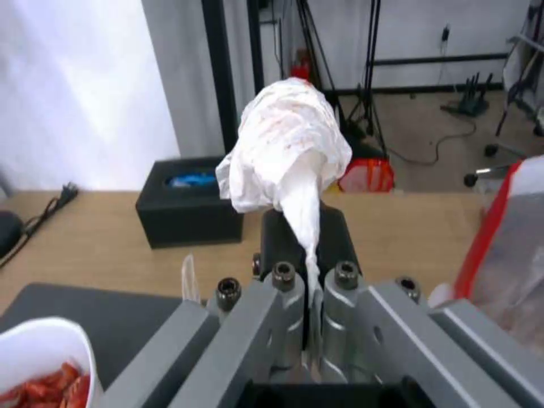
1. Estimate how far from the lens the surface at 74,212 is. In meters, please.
around 0.704 m
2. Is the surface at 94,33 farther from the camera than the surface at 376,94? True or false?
false
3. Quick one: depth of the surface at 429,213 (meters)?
around 0.594 m
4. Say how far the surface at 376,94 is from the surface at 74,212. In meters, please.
around 2.864 m
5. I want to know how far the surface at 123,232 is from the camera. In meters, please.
around 0.647 m
